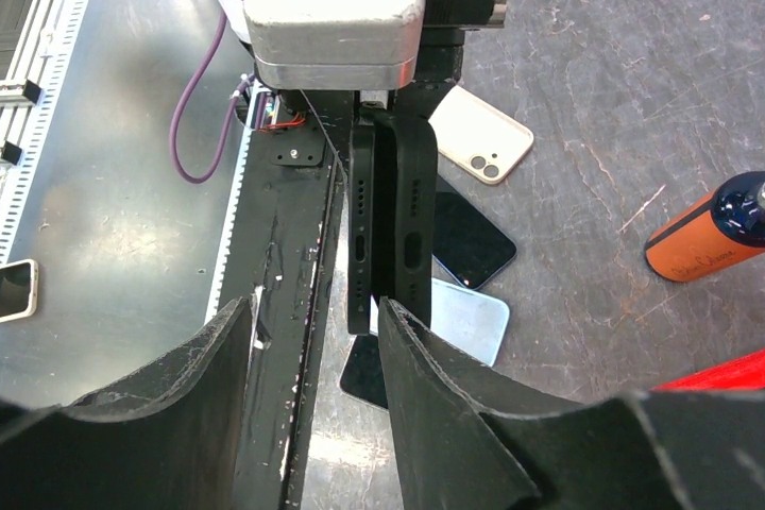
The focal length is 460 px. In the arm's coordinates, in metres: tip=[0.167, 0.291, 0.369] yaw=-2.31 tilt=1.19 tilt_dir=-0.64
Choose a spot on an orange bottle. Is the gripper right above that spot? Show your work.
Orange bottle: pixel (718, 234)
Where the gripper would land: (397, 368)
Gap right in the picture ~ 0.247 m
Gap up in the picture ~ 0.082 m
Picture right, in the arm's axes = (cos(yaw), sin(yaw)) = (cos(-2.31), sin(-2.31)) = (-0.674, -0.739)
Picture up, in the arm's axes = (-sin(yaw), cos(yaw)) = (0.739, -0.674)
Move = gap right * picture right + gap up * picture up = 0.247 * (-0.674, -0.739) + 0.082 * (0.739, -0.674) = (-0.106, -0.238) m
New position = tip + move = (0.167, 0.291) + (-0.106, -0.238) = (0.061, 0.053) m
Distance to move = sqrt((-0.106)**2 + (-0.238)**2) = 0.261 m
Lined up (within 0.02 m)? 0.261 >= 0.02, so no
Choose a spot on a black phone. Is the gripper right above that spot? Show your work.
Black phone: pixel (474, 250)
Where the gripper would land: (397, 368)
Gap right in the picture ~ 0.088 m
Gap up in the picture ~ 0.118 m
Picture right, in the arm's axes = (cos(yaw), sin(yaw)) = (cos(-2.31), sin(-2.31)) = (-0.674, -0.739)
Picture up, in the arm's axes = (-sin(yaw), cos(yaw)) = (0.739, -0.674)
Move = gap right * picture right + gap up * picture up = 0.088 * (-0.674, -0.739) + 0.118 * (0.739, -0.674) = (0.028, -0.145) m
New position = tip + move = (0.167, 0.291) + (0.028, -0.145) = (0.195, 0.146) m
Distance to move = sqrt(0.028**2 + (-0.145)**2) = 0.148 m
Lined up (within 0.02 m)? 0.148 >= 0.02, so no
